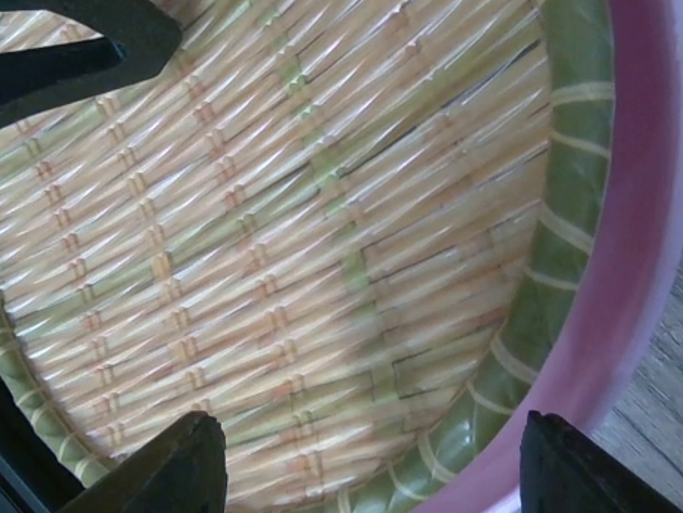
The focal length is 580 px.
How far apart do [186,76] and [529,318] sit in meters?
0.10

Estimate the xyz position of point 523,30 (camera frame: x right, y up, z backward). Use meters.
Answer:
(0.033, 0.040, -0.101)

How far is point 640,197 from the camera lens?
91 millimetres

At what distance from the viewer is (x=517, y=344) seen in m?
0.10

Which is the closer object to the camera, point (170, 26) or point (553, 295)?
point (553, 295)

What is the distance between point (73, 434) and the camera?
0.539ft

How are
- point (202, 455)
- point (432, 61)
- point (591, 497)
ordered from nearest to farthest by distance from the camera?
point (591, 497), point (202, 455), point (432, 61)

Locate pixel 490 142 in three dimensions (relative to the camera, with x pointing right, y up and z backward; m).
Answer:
(0.028, 0.021, -0.107)

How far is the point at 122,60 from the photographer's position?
0.422 feet

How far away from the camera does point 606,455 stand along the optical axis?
75 mm

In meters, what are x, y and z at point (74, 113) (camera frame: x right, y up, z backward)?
(-0.073, 0.039, -0.161)

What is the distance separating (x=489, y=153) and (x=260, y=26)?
2.44 inches

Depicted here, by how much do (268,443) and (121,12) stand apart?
98 millimetres

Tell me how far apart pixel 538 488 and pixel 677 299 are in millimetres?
76

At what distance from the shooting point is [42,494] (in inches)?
10.54

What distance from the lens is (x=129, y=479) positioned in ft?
0.23

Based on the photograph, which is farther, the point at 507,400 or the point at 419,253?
the point at 419,253

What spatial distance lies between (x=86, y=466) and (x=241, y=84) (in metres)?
0.11

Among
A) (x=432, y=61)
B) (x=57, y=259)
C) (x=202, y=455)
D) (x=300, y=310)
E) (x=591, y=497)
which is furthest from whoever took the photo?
(x=57, y=259)

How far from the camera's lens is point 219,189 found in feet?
0.47

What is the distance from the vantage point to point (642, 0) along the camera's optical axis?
86 millimetres

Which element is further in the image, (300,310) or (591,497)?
(300,310)
